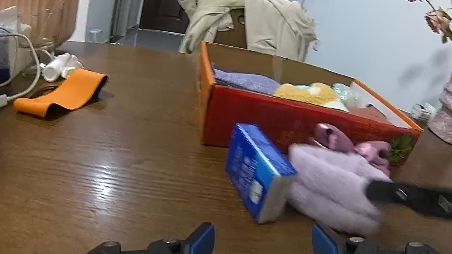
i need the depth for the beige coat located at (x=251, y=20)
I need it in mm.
1012 mm

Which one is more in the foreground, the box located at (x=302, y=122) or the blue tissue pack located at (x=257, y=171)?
the blue tissue pack

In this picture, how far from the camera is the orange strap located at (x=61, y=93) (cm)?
27.9 cm

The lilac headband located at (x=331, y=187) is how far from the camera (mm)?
225 mm

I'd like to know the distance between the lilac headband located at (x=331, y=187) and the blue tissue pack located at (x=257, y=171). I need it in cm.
6.5 cm

